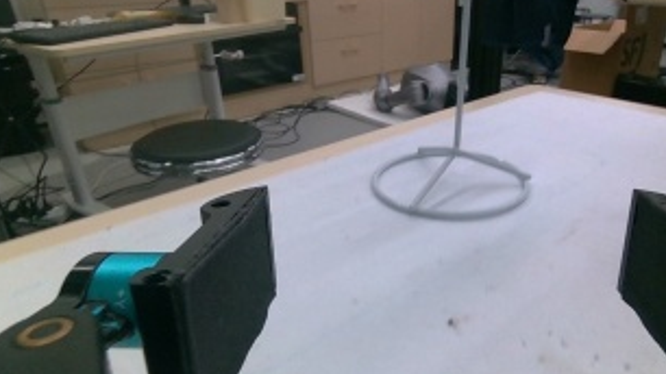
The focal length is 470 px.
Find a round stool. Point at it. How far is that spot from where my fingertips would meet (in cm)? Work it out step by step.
Where the fingertips would meet: pixel (444, 219), depth ≈ 11.2 cm
Round stool: pixel (199, 148), depth ≈ 111.5 cm
Ahead = object depth - fingertip depth = 111.5 - 11.2 = 100.3 cm
Right of the fingertips ≈ -48.4 cm
Down from the fingertips ≈ -10.8 cm
Straight-line distance = √(ahead² + right² + down²) = √(100.3² + (-48.4)² + (-10.8)²) = 111.9 cm
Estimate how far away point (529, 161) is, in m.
0.46
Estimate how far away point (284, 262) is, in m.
0.31
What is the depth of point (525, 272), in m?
0.30
